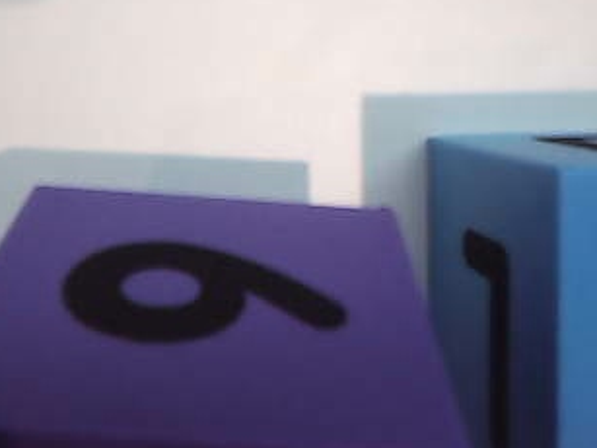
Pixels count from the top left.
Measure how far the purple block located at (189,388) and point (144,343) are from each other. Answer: 0.008 m
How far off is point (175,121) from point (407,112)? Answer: 0.040 m
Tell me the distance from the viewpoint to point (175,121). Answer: 0.145 m
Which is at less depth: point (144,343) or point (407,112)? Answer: point (144,343)
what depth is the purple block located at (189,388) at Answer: 0.080 m
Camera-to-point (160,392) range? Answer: 0.079 m
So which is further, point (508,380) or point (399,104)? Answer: point (399,104)
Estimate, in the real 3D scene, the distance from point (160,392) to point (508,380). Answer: 0.061 m
